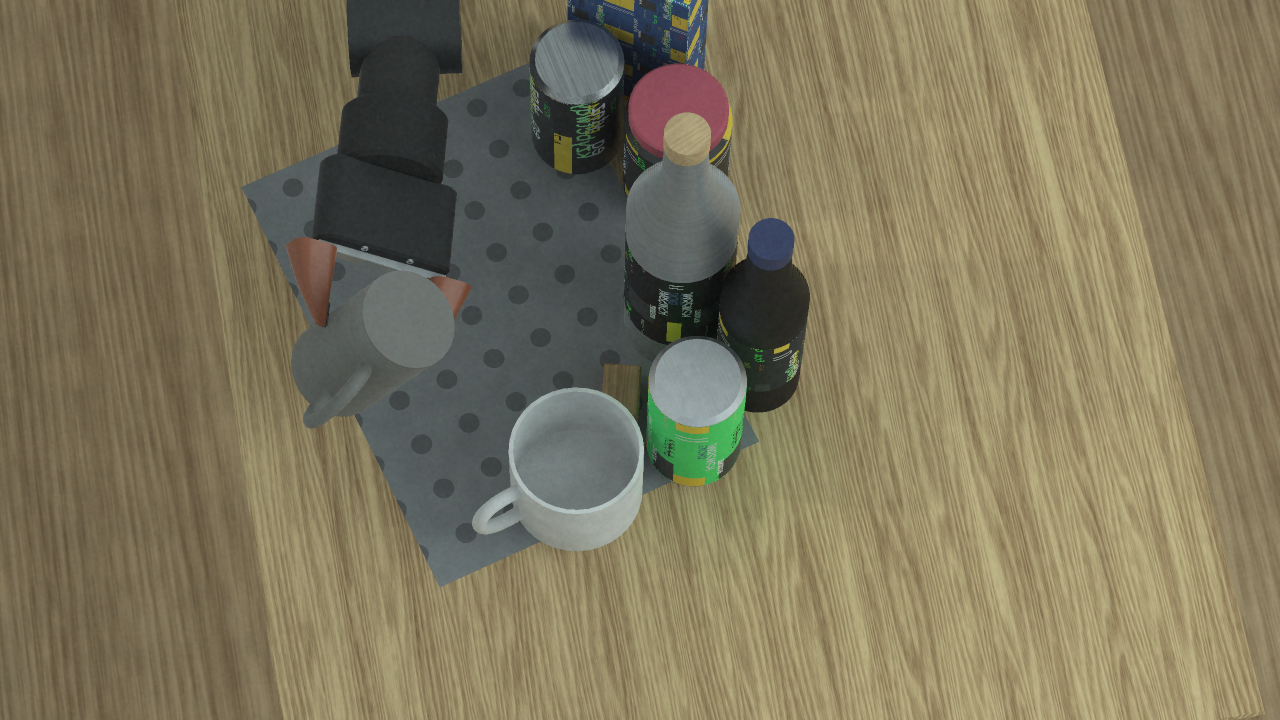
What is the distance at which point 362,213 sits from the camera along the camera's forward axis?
100.36 inches

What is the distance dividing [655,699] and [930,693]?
18.8cm

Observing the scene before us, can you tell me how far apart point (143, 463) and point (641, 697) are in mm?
1078

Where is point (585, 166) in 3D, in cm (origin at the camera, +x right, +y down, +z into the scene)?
(-3.9, -13.9, 270.9)

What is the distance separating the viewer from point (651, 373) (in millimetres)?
2538

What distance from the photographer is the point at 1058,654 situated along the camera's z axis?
259.2 cm

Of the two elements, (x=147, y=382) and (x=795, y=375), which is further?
(x=147, y=382)

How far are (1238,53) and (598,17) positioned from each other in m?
1.240

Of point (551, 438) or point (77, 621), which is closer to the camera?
point (551, 438)

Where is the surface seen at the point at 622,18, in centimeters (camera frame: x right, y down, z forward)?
(-1.2, -23.7, 263.0)

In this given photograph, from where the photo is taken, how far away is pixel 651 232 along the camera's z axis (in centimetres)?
248.9

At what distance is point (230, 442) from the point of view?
3.549 meters

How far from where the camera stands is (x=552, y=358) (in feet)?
8.761

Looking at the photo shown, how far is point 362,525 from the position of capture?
8.601 feet

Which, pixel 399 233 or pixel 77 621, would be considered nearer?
pixel 399 233

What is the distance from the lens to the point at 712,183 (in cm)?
246.8

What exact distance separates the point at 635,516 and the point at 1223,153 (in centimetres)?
123.5
